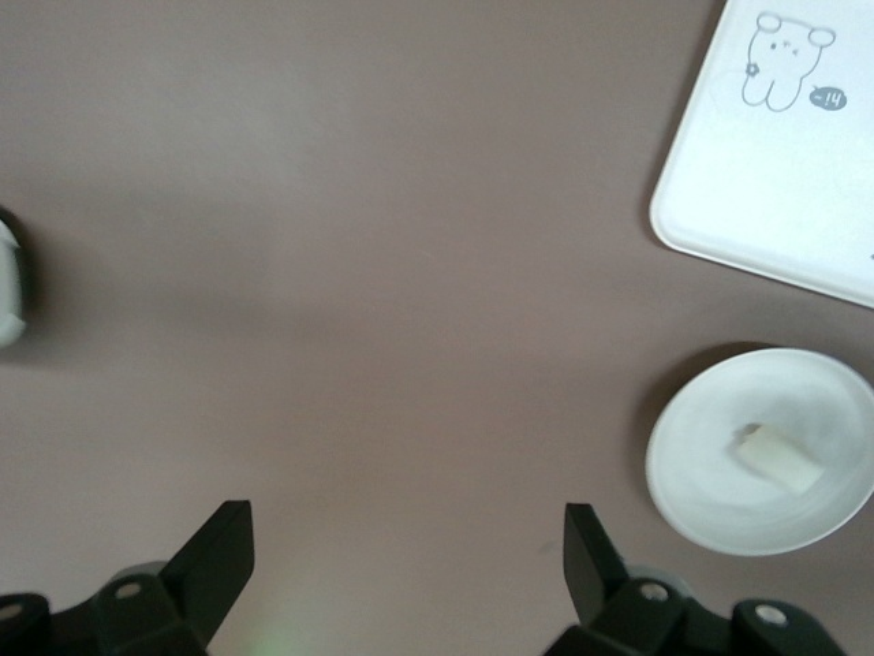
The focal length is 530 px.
Question: I'm about to grab the bun @ (x=781, y=457). How wide is it?
Answer: 3.7 cm

Question: Which has the larger depth value, the plate @ (x=710, y=479) or the tray @ (x=779, y=190)?
Answer: the plate

